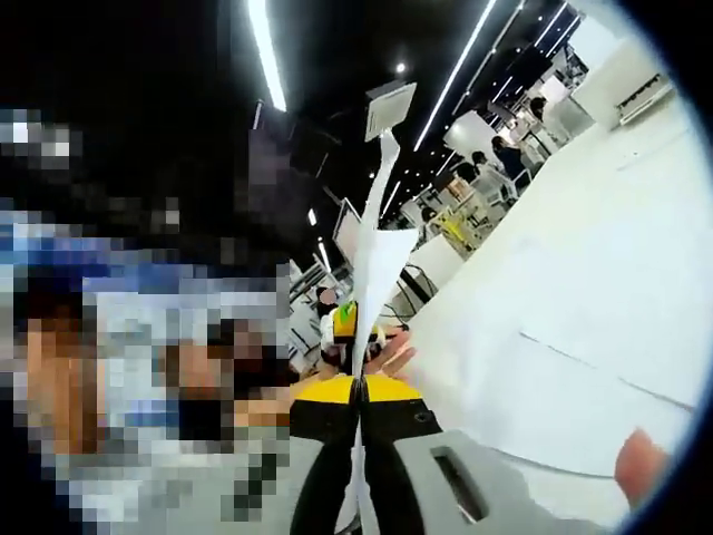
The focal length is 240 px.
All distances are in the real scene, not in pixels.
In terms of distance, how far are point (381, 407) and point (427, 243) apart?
207.3 centimetres

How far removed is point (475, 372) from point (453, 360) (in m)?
0.054

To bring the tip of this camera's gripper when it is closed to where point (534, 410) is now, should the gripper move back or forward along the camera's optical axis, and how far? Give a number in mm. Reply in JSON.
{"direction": "back", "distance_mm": 22}

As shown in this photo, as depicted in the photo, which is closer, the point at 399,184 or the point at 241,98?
the point at 241,98

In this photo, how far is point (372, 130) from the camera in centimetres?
317.5

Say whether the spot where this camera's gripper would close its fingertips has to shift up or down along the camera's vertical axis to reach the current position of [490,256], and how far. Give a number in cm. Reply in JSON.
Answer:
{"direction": "up", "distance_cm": 8.6}

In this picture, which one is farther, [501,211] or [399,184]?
[399,184]

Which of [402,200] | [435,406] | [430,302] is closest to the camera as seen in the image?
[435,406]

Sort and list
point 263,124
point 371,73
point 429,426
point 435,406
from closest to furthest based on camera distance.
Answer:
point 429,426 → point 435,406 → point 263,124 → point 371,73

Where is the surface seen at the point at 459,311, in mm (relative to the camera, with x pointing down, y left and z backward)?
(71, -175, -373)

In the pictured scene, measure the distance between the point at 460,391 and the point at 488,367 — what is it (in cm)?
3.7

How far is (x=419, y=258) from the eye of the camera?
2.061 metres

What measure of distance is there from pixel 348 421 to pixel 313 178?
2.657ft

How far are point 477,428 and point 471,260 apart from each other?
20.09 inches

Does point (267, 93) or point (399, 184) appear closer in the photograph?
point (267, 93)

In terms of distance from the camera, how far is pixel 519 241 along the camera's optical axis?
0.386 m

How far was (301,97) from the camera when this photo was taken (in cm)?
205.5

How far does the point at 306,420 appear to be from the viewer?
0.071 m

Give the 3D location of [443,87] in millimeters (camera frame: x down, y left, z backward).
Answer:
(-3573, -1685, -3306)

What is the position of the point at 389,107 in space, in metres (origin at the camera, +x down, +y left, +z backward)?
(-2.393, -0.466, -2.819)

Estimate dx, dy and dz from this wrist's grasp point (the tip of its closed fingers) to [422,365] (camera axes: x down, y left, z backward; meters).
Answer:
(0.082, -0.083, -0.183)

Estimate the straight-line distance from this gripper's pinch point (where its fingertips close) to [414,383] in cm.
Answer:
19.1

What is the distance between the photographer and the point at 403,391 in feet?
0.303

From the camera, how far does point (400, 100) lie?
2.796 meters

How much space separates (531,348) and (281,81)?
2.249 meters

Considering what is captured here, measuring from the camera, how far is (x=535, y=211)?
16.78 inches

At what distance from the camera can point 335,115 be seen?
269.2 centimetres
